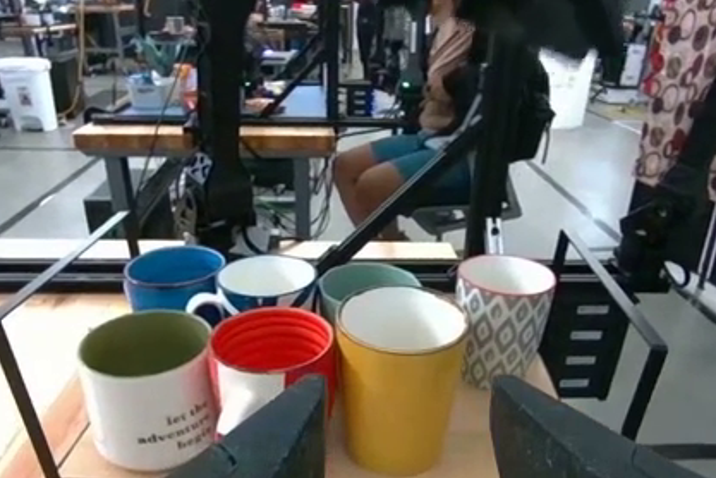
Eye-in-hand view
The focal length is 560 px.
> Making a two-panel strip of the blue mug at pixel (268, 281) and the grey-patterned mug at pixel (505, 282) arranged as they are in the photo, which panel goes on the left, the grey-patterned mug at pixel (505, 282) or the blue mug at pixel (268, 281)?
the blue mug
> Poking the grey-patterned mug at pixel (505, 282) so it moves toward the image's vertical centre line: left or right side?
right
